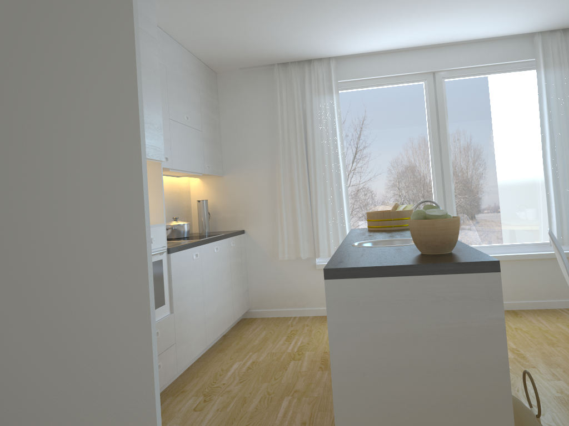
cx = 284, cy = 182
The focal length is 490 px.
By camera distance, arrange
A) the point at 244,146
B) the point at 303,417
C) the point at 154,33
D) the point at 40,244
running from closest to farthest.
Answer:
the point at 40,244
the point at 303,417
the point at 154,33
the point at 244,146

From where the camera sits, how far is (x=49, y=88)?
0.99 meters

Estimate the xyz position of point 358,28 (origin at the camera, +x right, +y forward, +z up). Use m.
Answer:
(0.65, 4.35, 1.36)

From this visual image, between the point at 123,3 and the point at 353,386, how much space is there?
144cm

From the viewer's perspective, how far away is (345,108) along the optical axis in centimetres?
530

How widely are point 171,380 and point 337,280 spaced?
2.22 meters

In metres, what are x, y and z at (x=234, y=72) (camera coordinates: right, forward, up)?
(-0.55, 5.43, 1.21)

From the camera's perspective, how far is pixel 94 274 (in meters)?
0.96

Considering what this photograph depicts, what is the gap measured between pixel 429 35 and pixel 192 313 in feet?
10.9

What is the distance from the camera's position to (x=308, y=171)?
521 cm

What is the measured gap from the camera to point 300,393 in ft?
10.1

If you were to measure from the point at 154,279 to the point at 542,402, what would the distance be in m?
2.38

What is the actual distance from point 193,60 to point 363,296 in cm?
358

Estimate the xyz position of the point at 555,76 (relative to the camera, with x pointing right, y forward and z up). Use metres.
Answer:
(2.64, 4.78, 1.03)

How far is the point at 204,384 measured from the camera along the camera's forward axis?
3365 millimetres

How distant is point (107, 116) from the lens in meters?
0.96

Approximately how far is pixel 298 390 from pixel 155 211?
4.98 feet

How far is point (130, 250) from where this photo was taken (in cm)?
95

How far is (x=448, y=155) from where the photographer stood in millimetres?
5058

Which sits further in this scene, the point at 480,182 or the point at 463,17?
the point at 480,182

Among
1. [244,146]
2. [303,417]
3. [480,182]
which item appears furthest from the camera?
[244,146]

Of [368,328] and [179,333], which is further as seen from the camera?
[179,333]

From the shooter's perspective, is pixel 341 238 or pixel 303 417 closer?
pixel 303 417
